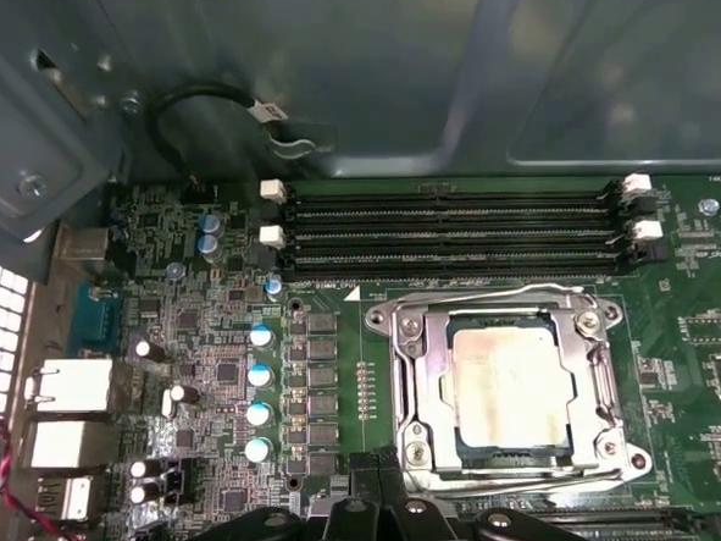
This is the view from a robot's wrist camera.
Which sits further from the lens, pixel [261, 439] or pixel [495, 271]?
pixel [495, 271]
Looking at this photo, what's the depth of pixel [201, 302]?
19.2 centimetres
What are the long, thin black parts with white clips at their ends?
They are memory slots.
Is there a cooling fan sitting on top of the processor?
No, there isn't.
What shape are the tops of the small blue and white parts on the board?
They are round.
